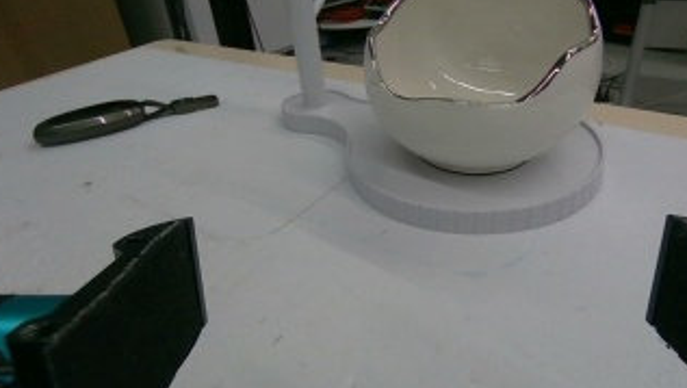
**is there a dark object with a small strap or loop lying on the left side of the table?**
yes, there's a dark, rounded object with a strap-like end lying there.

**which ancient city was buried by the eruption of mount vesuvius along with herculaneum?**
pompeii

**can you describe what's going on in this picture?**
a light tabletop holds a grey stand with a rounded base and an upright post, and a pale dish with a wavy rim sits on the base. a dark oblong object lies off to the left. two black gripper fingers show at the lower edges, and the background is dim and cluttered.

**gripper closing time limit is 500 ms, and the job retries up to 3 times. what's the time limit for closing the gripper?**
the gripper closing time limit is 500 ms.

**Estimate how far from the lens the eggshell bowl at 482,74 is. Answer in cm.**
I'd say 30.8 centimeters.

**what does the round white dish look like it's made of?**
it looks like glazed ceramic with a shiny metallic edge.

**I'd like the distance from the camera to the spot at pixel 354,272. Answer in cm.**
I'd estimate 23.6 centimeters.

